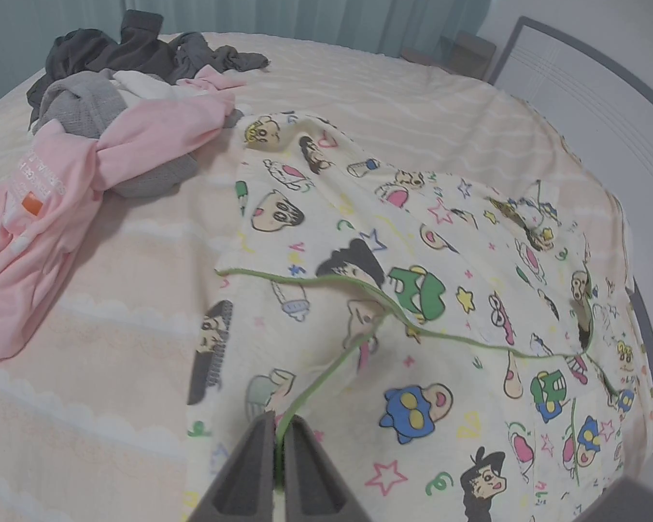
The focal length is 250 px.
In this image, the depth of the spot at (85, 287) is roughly 0.13 m.
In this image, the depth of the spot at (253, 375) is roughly 0.13 m.
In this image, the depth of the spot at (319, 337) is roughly 0.16 m.
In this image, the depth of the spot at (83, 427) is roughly 0.09 m.
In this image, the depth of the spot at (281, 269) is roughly 0.17 m.
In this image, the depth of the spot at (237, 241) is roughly 0.18 m.
